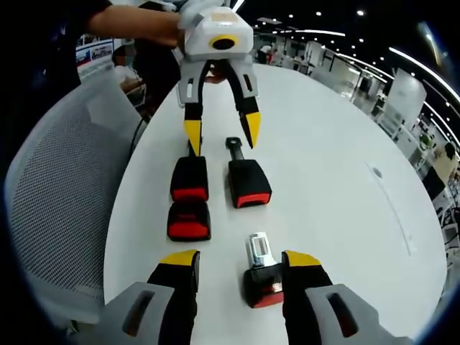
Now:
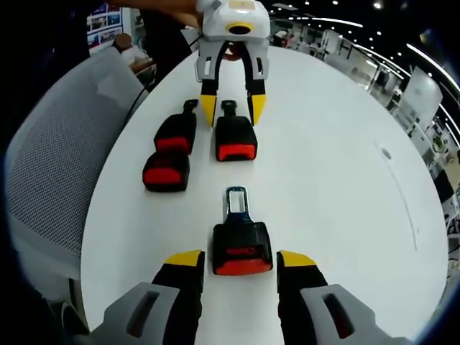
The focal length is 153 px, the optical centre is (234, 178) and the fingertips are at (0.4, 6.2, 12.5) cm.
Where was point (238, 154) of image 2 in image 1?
[254, 201]
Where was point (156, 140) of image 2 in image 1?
[172, 190]
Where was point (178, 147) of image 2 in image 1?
[197, 197]
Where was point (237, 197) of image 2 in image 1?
[259, 243]
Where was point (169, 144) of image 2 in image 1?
[187, 194]
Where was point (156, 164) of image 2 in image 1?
[180, 218]
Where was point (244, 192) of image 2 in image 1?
[264, 237]
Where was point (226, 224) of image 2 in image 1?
[253, 269]
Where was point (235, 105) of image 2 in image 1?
[240, 143]
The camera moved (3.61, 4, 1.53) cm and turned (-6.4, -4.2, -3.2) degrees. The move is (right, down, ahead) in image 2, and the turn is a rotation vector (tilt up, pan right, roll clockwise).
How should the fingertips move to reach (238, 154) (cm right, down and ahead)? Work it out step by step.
Same point in image 1: (254, 201)
Lens distortion: small
Corrected for the turn = (254, 201) rotated by (6.4, 4.2, 3.2) degrees = (264, 185)
Shift in y = 185 - 154 = 31 px
Pixels from centre = 185 - 178 = 7 px
Depth = (focal length * move down - pixels from centre * move ahead) / shift = (153 * 4 - 7 * 1.53) / 31 = (612 - 10.71) / 31 = 601.29 / 31 = 19.4 cm
Right of the camera = (x - centre x) * depth / focal length = (238 - 234) * 19.4 / 153 = 0.5 cm
Down from the camera = (y - centre y) * depth / focal length = (154 - 178) * 19.4 / 153 = -3.0 cm
Offset = (right, down, depth) - fingertips = (0.5, -3.0, 19.4) - (0.4, 6.2, 12.5) = (0.1, -9.2, 6.9) cm
Between the fingers? no
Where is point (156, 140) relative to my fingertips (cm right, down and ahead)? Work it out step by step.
Same point in image 1: (172, 190)
Lens distortion: too large to triangulate
Estimated depth ≈ 17.6 cm
Right of the camera ≈ -10.2 cm
Down from the camera ≈ -4.9 cm
Offset = (right, down, depth) - fingertips = (-10.2, -4.9, 17.6) - (0.4, 6.2, 12.5) = (-10.6, -11.1, 5.1) cm
Between the fingers? no
